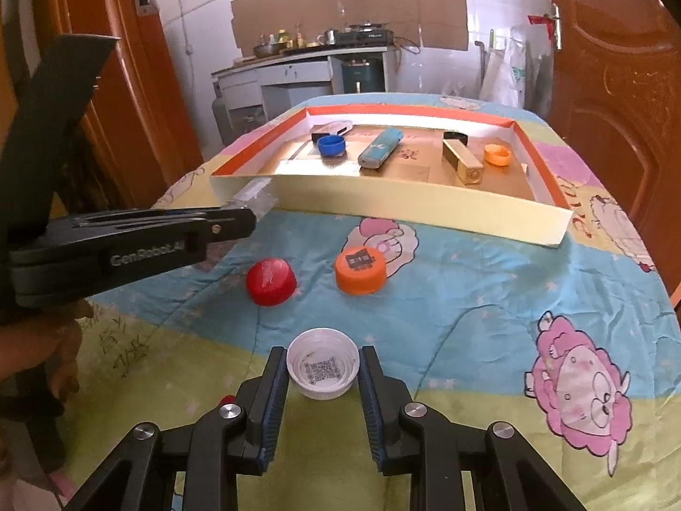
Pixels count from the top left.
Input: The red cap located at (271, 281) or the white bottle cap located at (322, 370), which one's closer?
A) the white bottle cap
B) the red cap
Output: A
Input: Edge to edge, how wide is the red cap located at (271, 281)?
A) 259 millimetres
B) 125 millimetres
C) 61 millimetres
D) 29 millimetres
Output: D
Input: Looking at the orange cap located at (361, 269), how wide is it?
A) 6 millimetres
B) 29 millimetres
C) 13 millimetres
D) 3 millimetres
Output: B
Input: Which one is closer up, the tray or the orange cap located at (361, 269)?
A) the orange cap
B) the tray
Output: A
